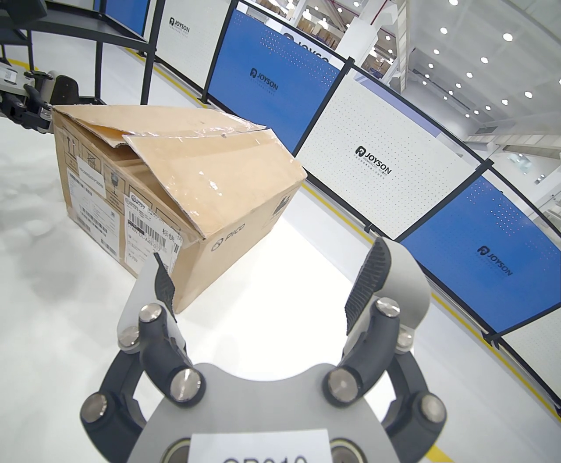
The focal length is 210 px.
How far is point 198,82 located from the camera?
8.761ft

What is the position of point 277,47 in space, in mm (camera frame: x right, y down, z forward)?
(62, -1905, 2091)

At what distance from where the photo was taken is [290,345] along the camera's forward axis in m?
0.348

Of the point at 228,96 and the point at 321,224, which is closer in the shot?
the point at 321,224

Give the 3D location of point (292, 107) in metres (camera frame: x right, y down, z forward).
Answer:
(0.217, -1.350, 2.264)

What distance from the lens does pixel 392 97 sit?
185.4 cm

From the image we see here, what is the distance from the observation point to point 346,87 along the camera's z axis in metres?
1.977

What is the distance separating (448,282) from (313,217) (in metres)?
1.604

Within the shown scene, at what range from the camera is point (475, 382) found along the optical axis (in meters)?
1.504

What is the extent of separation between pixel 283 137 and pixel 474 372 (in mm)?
2834

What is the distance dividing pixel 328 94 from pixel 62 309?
2.456 meters

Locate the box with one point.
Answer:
(198, 174)

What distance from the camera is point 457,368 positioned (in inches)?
59.61

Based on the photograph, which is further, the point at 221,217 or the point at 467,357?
the point at 467,357

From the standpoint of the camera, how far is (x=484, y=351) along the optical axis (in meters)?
1.846

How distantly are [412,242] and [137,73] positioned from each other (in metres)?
3.528

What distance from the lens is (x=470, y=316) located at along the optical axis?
2.111m

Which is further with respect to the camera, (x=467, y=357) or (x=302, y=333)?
(x=467, y=357)
